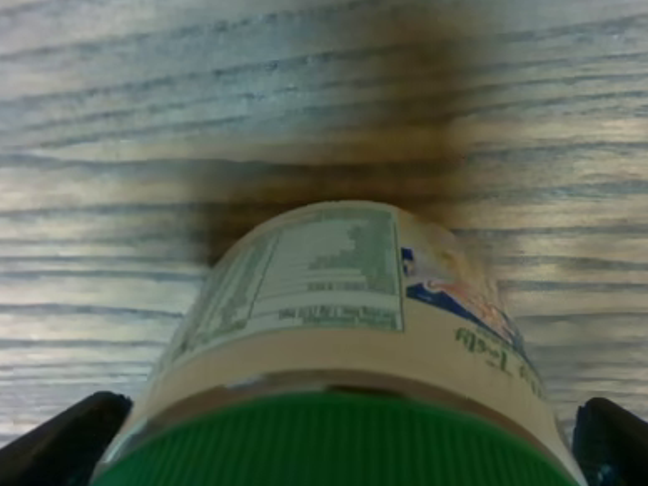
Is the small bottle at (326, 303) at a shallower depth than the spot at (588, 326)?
Yes
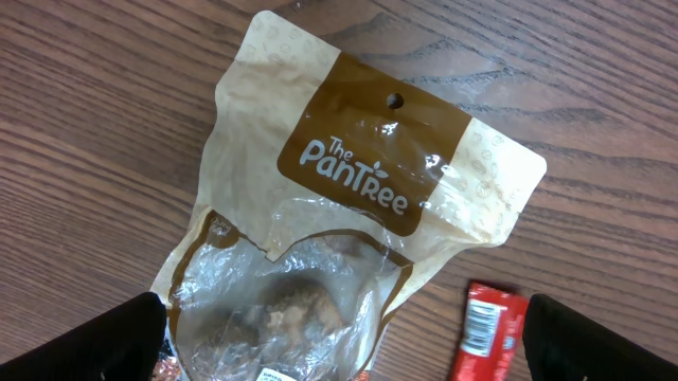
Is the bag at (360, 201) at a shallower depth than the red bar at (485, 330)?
Yes
